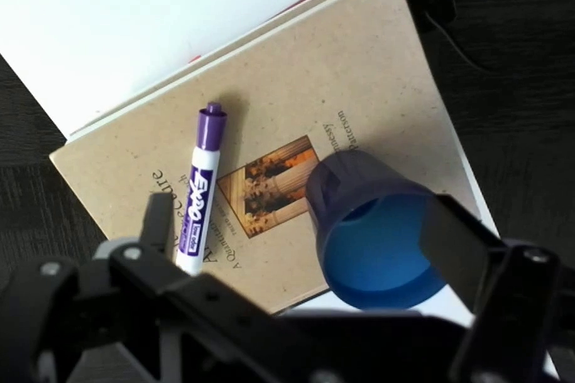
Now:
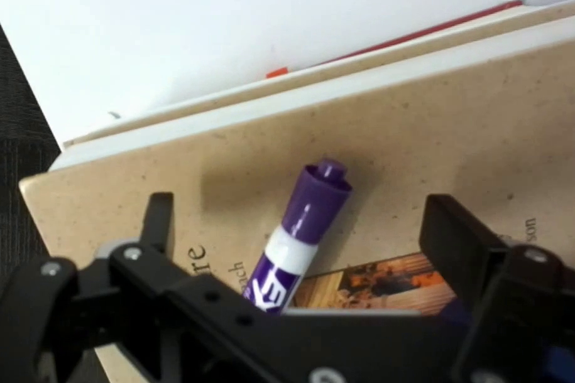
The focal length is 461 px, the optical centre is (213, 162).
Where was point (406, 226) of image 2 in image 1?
[271, 132]
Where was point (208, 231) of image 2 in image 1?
[161, 160]
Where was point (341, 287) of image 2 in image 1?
[246, 177]
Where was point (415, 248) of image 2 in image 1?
[281, 144]
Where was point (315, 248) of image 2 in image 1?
[218, 153]
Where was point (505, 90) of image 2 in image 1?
[297, 43]
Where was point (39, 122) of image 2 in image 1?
[52, 144]
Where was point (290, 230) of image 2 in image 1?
[200, 146]
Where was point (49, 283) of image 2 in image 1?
on the gripper
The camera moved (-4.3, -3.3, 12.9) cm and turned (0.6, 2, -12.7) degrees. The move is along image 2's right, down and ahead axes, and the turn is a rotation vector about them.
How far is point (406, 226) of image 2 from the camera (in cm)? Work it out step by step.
Same point in image 1: (271, 132)
Lens distortion: small
Corrected for the turn = (271, 132) rotated by (-0.6, -2, 12.7) degrees = (259, 149)
Parallax in x = 259 - 406 = -147 px
Pixels from centre = 259 - 213 = 46 px
Depth = (focal length × move right - pixels from centre × move ahead) / parallax = (461 × (-4.3) - 46 × 12.9) / (-147) = (-1982.3 - 593.4) / (-147) = -2575.7 / (-147) = 17.5 cm
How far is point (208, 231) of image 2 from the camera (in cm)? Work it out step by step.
Same point in image 1: (161, 160)
Lens distortion: small
Corrected for the turn = (161, 160) rotated by (-0.6, -2, 12.7) degrees = (146, 152)
Parallax in y = 152 - 231 = -79 px
Pixels from centre = 152 - 162 = -10 px
Depth = (focal length × move down - pixels from centre × move ahead) / parallax = (461 × (-3.3) - (-10) × 12.9) / (-79) = (-1521.3 - (-129)) / (-79) = -1392.3 / (-79) = 17.6 cm
